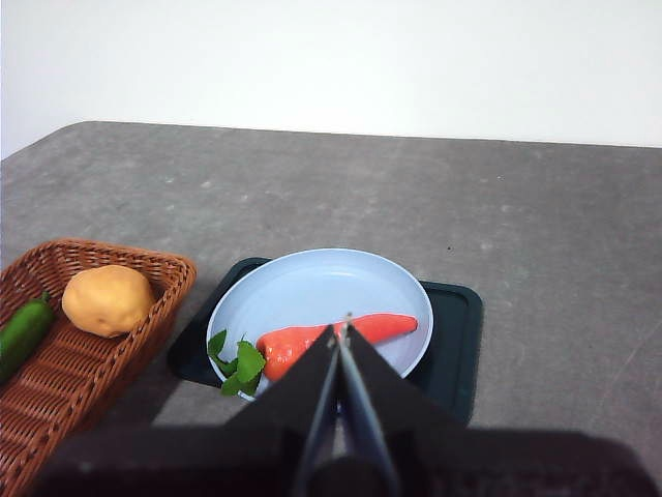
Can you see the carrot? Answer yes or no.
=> yes
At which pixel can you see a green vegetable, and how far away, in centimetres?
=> x=21, y=331, 41 centimeters
